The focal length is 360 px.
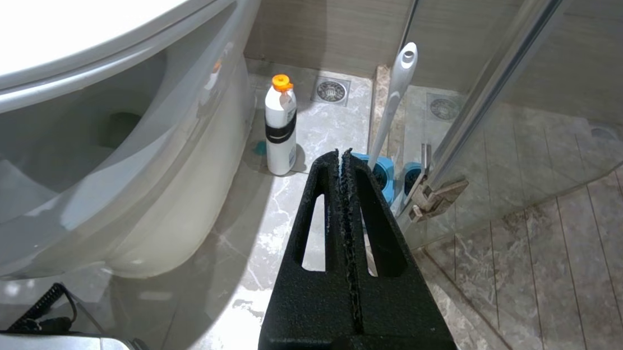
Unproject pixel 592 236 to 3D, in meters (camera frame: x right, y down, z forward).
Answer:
(0.548, 0.121, 0.707)

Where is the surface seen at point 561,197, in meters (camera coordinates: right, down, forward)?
(0.513, 0.046, 0.744)

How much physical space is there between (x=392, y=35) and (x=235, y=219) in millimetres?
567

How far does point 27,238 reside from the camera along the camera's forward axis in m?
0.303

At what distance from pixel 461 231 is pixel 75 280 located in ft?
2.447

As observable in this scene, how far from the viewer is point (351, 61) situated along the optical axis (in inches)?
37.09

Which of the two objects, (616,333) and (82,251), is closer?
(82,251)

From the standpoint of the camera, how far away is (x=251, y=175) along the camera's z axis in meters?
0.795

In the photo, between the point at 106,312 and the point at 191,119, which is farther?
the point at 106,312

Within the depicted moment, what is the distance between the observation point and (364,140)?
0.845m

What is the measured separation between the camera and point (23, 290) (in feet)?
2.267

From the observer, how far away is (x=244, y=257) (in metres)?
0.697

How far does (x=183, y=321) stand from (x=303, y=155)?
1.356ft

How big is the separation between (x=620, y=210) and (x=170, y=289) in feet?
2.957

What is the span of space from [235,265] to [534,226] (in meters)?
0.587

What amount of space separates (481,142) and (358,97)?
593 mm

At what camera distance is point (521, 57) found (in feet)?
0.829

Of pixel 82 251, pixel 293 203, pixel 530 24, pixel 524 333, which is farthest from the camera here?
pixel 293 203

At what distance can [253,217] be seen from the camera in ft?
2.440

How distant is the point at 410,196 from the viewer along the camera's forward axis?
48.1 centimetres

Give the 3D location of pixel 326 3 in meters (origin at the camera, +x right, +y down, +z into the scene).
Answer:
(0.034, -0.385, 0.816)

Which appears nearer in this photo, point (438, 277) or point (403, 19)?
point (438, 277)

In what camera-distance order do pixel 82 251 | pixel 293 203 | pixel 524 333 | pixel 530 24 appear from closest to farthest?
pixel 530 24 < pixel 82 251 < pixel 524 333 < pixel 293 203
